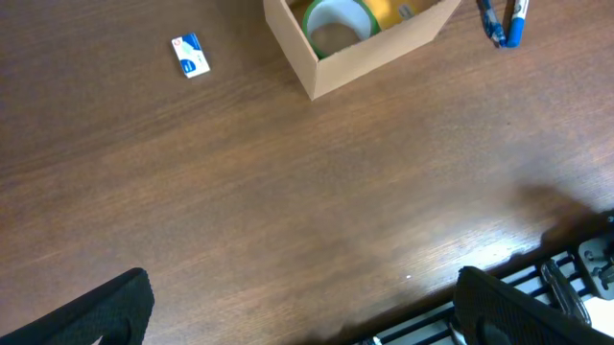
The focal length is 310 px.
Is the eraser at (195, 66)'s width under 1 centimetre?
no
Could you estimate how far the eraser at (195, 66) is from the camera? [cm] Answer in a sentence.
In this image, the depth of the eraser at (195, 66) is roughly 39.7 centimetres.
